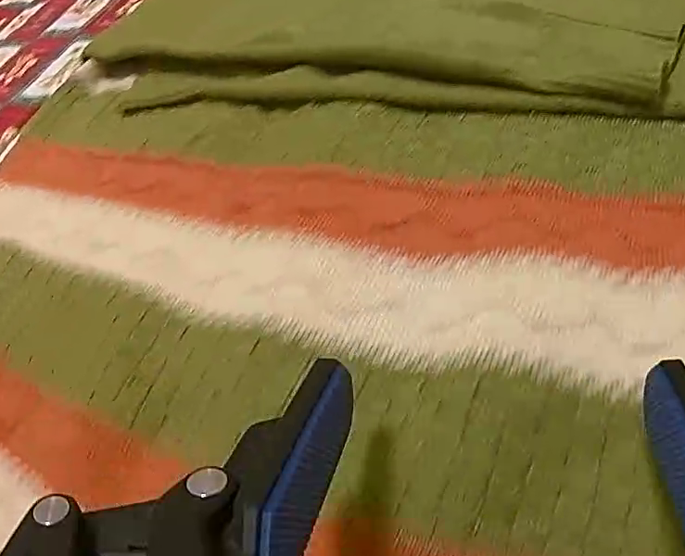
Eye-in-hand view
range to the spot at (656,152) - 17.4 cm.
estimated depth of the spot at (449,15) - 25.2 cm.
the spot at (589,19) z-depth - 23.3 cm.
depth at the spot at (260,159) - 22.7 cm.
